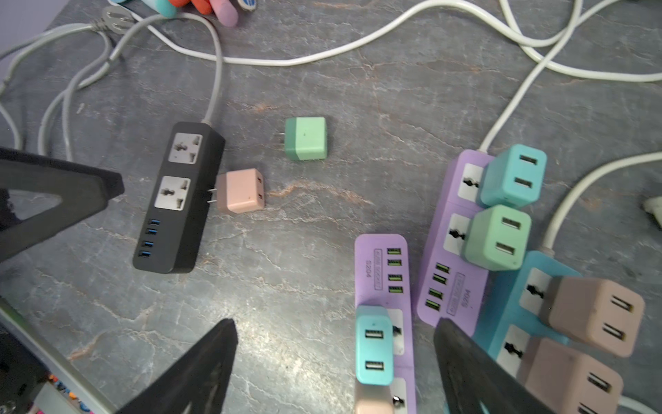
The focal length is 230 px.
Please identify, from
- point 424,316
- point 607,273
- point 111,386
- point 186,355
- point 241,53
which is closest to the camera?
point 186,355

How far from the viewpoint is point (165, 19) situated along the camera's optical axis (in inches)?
13.80

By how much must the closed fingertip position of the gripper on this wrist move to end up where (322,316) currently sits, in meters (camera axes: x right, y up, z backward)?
(-0.010, -0.061, -0.144)

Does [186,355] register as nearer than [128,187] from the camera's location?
Yes

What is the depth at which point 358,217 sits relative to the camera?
10.13 inches

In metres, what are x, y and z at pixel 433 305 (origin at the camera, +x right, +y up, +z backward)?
(0.088, -0.088, -0.206)

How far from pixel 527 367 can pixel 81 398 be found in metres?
0.428

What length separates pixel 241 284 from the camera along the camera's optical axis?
0.835 feet

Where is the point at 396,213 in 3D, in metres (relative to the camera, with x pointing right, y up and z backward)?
(0.068, -0.014, -0.254)

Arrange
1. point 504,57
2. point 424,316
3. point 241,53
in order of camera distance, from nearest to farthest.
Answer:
point 424,316 → point 504,57 → point 241,53

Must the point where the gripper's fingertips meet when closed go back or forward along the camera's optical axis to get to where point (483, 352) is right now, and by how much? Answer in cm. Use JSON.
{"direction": "back", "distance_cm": 1.8}

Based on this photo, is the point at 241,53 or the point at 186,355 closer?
the point at 186,355

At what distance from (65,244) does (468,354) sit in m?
0.434

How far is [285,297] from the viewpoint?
0.808ft

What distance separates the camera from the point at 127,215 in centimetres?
28.9

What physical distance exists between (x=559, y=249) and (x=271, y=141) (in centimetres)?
32.7

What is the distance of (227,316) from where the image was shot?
0.248m

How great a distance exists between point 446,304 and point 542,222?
0.136m

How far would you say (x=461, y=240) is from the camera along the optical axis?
0.212 meters

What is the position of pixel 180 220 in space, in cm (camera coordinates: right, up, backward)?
(-16.3, -2.1, -24.7)

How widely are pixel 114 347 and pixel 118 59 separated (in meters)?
0.373

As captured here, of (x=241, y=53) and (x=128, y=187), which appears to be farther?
(x=241, y=53)

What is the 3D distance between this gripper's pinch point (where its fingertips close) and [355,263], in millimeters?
125

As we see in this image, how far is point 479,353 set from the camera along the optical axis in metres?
0.076

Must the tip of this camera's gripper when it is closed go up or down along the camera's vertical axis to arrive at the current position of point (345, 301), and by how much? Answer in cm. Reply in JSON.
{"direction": "down", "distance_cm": 4.7}

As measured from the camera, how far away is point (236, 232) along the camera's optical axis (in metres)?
0.269

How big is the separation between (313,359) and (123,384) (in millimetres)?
205
